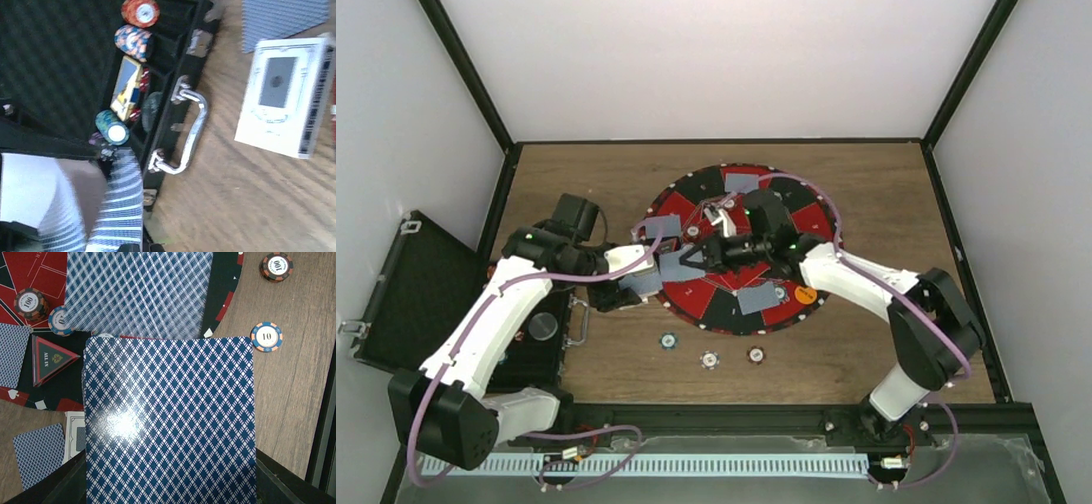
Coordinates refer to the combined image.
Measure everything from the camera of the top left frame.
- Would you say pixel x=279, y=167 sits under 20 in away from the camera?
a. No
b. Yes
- b. Yes
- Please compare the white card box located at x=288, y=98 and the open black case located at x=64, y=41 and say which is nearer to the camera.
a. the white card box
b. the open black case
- a. the white card box
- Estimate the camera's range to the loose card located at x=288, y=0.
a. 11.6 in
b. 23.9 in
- a. 11.6 in
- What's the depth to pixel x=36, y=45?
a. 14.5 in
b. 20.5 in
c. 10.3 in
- b. 20.5 in
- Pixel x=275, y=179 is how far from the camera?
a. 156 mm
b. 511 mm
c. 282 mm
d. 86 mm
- c. 282 mm
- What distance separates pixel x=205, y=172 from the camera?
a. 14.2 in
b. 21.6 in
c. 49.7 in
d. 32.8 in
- a. 14.2 in
